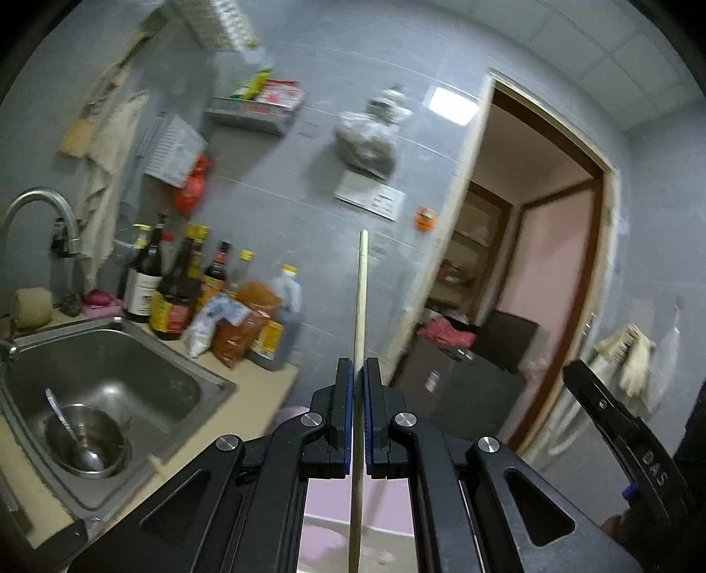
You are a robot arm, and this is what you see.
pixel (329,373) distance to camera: 0.728 m
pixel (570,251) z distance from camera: 1.128 m
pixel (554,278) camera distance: 1.214 m
